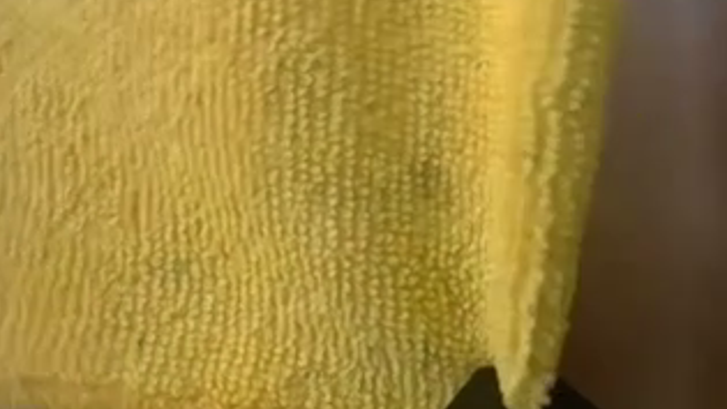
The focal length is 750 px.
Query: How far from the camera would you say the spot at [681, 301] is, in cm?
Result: About 10.4 cm.
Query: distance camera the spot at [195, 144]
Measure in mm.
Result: About 118 mm.
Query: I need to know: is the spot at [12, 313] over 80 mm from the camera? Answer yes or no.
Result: Yes.
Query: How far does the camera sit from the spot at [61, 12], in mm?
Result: About 123 mm.
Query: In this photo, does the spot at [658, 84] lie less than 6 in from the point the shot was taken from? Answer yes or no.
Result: Yes.
